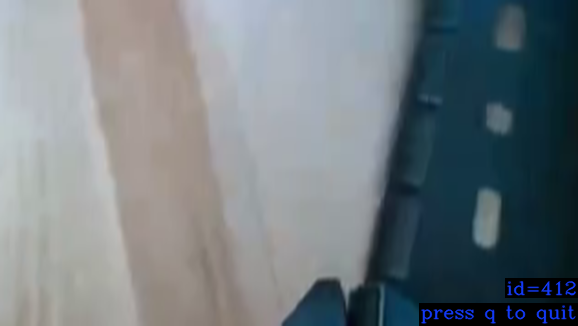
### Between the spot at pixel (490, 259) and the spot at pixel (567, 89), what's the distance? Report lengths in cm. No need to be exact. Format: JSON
{"answer_cm": 5}

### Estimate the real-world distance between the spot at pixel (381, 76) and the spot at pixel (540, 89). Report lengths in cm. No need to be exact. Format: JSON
{"answer_cm": 4}

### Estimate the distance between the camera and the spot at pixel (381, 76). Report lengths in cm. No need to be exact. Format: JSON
{"answer_cm": 17}

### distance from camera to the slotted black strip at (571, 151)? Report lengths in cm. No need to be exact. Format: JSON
{"answer_cm": 15}

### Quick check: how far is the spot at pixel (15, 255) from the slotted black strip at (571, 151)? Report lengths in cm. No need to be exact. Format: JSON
{"answer_cm": 15}

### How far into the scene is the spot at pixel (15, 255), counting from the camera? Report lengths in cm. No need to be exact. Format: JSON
{"answer_cm": 16}

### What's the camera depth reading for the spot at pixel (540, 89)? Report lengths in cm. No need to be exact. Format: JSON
{"answer_cm": 16}

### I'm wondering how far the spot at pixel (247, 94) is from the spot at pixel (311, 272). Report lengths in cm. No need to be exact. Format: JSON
{"answer_cm": 5}

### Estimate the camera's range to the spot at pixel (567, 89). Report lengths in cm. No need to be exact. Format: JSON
{"answer_cm": 16}

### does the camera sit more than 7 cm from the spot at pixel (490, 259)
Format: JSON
{"answer": true}

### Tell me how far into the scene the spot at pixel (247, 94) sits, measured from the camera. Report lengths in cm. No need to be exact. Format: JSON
{"answer_cm": 17}

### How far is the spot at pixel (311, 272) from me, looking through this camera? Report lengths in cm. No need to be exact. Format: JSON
{"answer_cm": 15}

